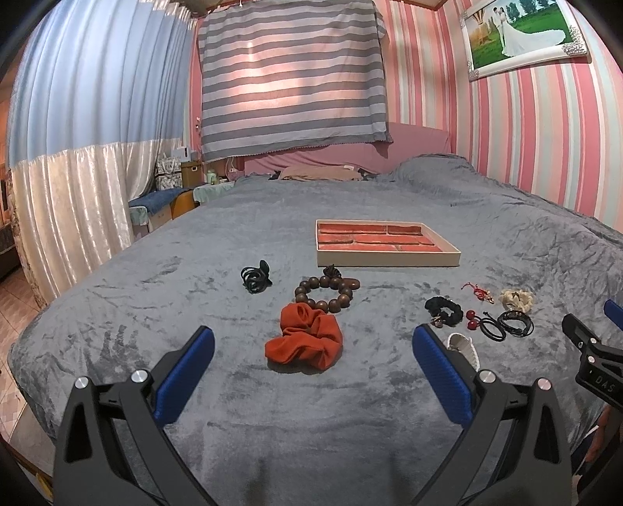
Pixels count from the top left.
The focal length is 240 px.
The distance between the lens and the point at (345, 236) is 66.2cm.
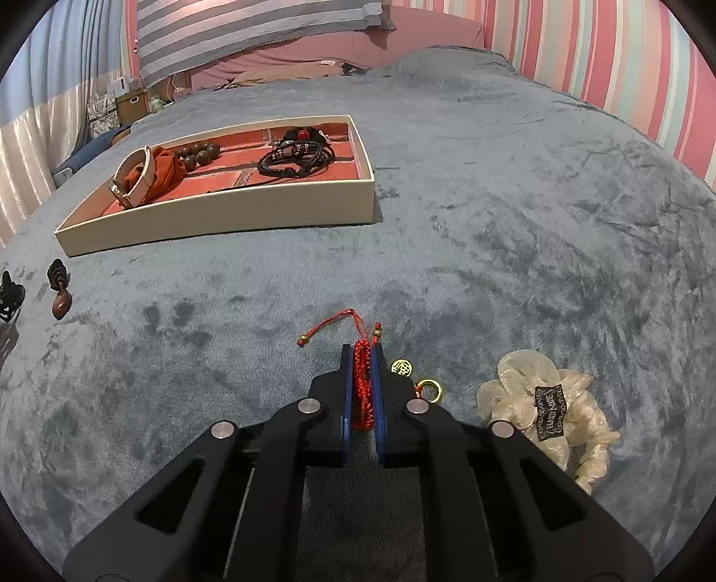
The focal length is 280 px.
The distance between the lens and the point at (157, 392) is 10.5cm.
